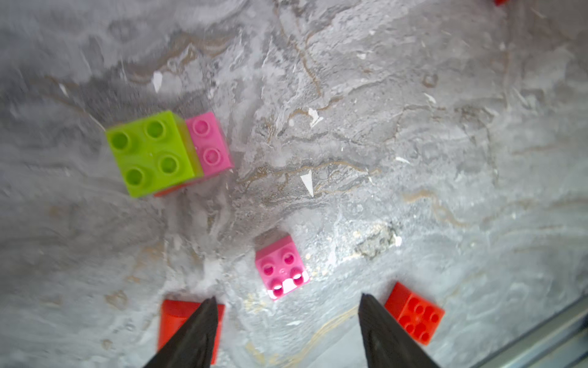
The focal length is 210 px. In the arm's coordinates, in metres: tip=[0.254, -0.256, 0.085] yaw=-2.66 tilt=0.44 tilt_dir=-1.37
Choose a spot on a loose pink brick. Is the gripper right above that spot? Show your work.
Loose pink brick: at (282, 267)
Spot straight below the gripper: (279, 261)
Error right in the picture ≈ 0.002 m
Error up in the picture ≈ -0.005 m
Picture right, in the arm's axes = (cos(yaw), sin(yaw)) = (cos(-2.66), sin(-2.66)) = (-0.886, -0.463)
Picture up, in the arm's axes = (-sin(yaw), cos(yaw)) = (0.463, -0.886)
Move = error right * picture right + error up * picture up = 0.002 * (-0.886, -0.463) + (-0.005) * (0.463, -0.886) = (-0.004, 0.004) m
Goal = tip + move = (0.254, -0.256) + (-0.004, 0.004) = (0.250, -0.252) m
Length of the move = sqrt((-0.004)^2 + 0.004^2) = 0.006 m
Lined up (within 0.02 m)? 0.006 < 0.02, so yes
